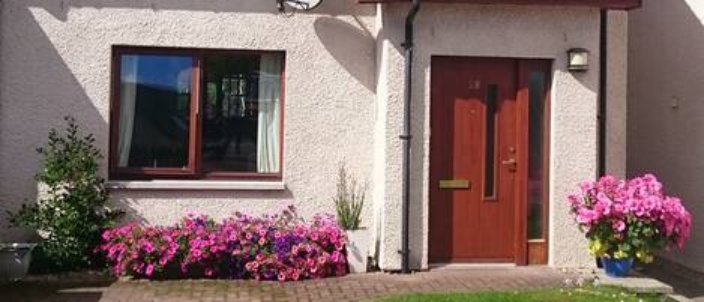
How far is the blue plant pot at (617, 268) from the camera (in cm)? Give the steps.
Endpoints: (601, 261), (633, 262)
Real size ≈ 31.6 cm
Apparent size = √((633 - 601)² + (262 - 261)²) = 32 px
Focal length ≈ 870 px
Depth = focal length · real size / apparent size = 870 · 31.6 / 32 = 859.1 cm
